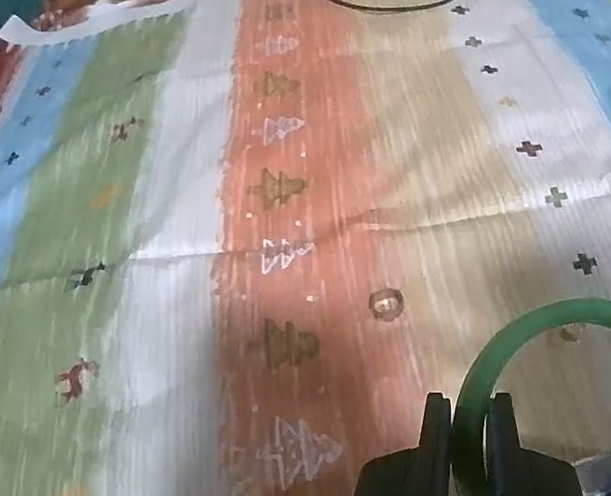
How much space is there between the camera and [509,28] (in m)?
0.52

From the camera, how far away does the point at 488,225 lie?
35.7 centimetres

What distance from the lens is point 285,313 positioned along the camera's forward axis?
0.33m

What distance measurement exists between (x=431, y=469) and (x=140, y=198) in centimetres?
36.9

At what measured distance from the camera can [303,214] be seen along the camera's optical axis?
385 mm

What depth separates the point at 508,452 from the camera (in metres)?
0.09

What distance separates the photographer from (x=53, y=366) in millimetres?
335

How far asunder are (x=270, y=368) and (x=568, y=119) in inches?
11.91

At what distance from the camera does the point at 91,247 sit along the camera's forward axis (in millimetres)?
396

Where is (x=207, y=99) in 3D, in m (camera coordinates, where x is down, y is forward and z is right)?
(-0.130, 0.493, -0.091)

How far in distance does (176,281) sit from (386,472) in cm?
28.3

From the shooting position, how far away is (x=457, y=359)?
0.30 metres

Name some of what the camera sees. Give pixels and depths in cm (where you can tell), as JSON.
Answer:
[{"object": "striped cloth", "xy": [362, 180], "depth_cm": 40.1}, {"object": "small clear ring", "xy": [386, 301]}]

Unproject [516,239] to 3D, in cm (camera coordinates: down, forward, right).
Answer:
(-0.6, 34.5, 13.3)

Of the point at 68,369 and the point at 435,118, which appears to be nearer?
the point at 68,369

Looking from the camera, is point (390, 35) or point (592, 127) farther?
point (390, 35)

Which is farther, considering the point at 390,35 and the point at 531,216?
the point at 390,35

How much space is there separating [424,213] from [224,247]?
133 millimetres
